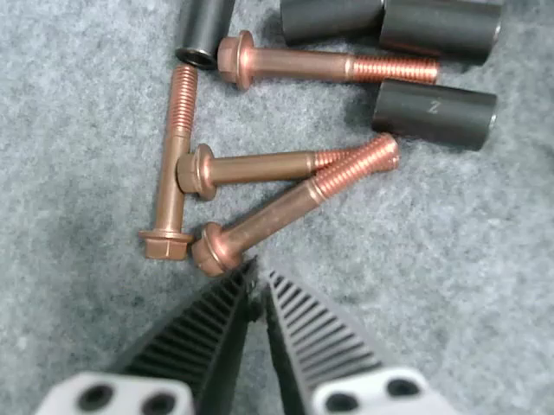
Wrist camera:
| the spot at pixel (x=276, y=259) depth from viewpoint | 5.4 inches |
| the spot at pixel (x=506, y=166) depth | 4.8 inches |
| closer to viewer the spot at pixel (x=461, y=92) vs the spot at pixel (x=3, y=372) | the spot at pixel (x=461, y=92) |
| camera range to the spot at pixel (x=147, y=104) | 6.1 inches |
| est. distance the spot at pixel (x=147, y=104) to the spot at pixel (x=294, y=231) | 3.1 inches |
| measured depth of the spot at pixel (x=338, y=225) | 5.2 inches |
| estimated depth of the spot at pixel (x=294, y=231) | 5.3 inches |
